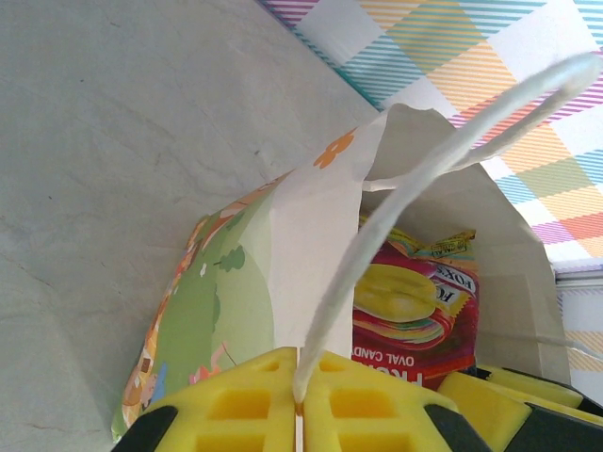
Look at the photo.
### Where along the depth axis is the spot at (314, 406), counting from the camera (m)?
0.063 m from the camera.

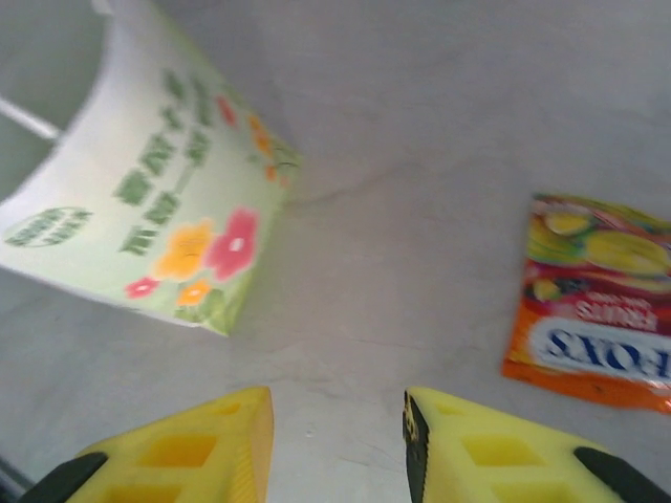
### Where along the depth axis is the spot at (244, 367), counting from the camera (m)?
0.397 m from the camera.

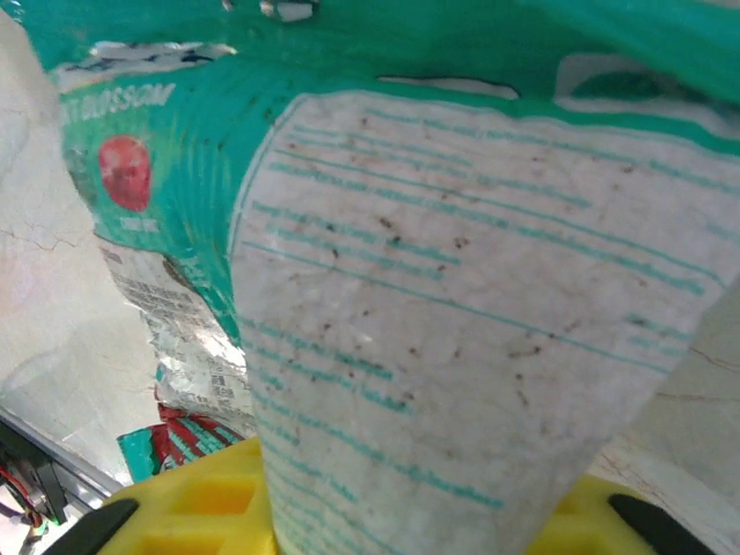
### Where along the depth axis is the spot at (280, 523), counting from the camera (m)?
0.058 m from the camera.

